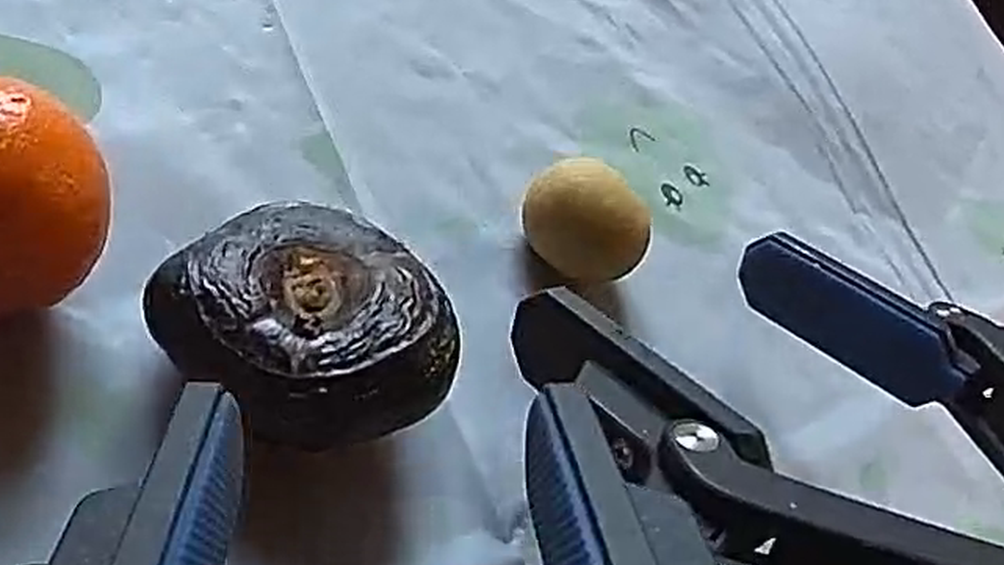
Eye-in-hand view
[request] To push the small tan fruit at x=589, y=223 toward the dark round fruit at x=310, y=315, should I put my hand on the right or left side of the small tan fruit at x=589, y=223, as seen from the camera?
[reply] Right.
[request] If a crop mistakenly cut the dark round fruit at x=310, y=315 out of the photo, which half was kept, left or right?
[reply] Right.
